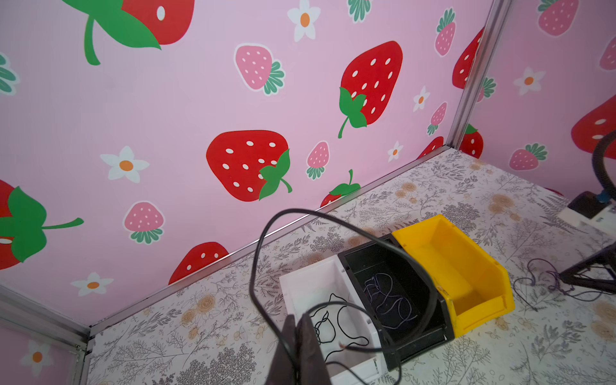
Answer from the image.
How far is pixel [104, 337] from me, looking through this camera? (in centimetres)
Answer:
45.7 cm or so.
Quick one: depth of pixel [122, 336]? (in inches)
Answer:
Somewhere near 17.7 in.
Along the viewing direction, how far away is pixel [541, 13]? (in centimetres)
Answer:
49.7 cm.
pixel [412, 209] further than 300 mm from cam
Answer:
Yes.
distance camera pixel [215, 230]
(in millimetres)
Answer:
Estimated at 518 mm.
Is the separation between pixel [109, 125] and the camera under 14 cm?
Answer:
No.
